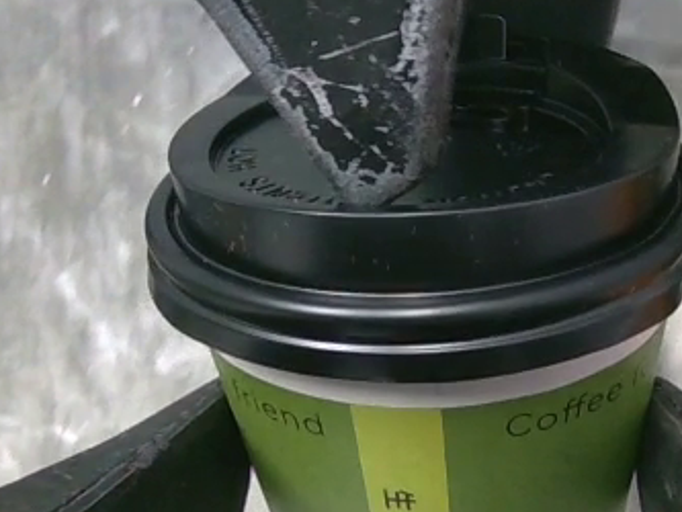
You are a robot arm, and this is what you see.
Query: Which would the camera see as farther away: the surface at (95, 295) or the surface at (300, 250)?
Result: the surface at (95, 295)
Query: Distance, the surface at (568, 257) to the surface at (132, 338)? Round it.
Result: 21 cm
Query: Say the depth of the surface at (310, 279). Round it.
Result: 10 cm
